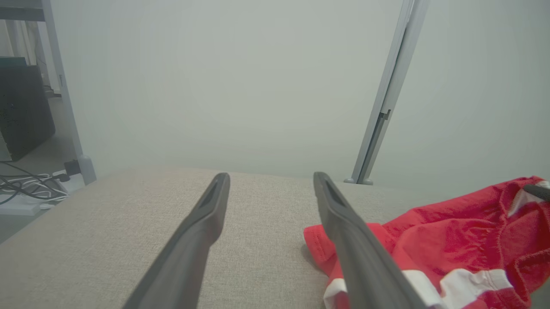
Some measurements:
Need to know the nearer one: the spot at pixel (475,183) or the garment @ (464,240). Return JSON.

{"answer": "garment @ (464,240)"}

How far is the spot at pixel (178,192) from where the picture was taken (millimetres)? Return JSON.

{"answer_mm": 366}

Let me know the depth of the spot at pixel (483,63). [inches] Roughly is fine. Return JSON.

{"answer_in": 24}

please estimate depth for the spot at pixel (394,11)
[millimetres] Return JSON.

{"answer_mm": 568}

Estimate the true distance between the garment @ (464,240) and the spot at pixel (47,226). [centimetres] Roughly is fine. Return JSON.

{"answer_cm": 55}

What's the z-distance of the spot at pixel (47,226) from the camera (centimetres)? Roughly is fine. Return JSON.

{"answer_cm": 27}

